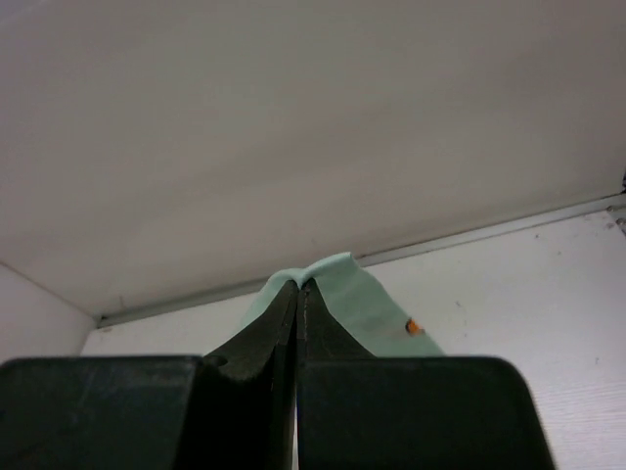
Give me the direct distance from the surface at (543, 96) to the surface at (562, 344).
13.3 inches

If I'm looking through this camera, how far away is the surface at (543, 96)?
20.3 inches

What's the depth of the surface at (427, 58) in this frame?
18.9 inches

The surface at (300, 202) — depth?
26.0 inches

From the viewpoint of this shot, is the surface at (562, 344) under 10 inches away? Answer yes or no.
No

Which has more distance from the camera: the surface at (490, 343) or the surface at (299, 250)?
The surface at (299, 250)

